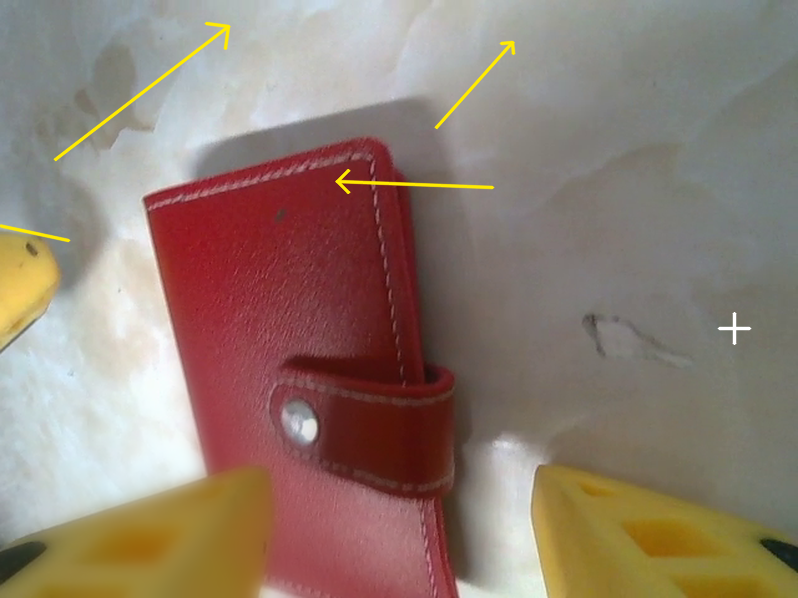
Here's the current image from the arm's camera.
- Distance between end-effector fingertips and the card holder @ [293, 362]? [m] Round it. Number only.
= 0.03
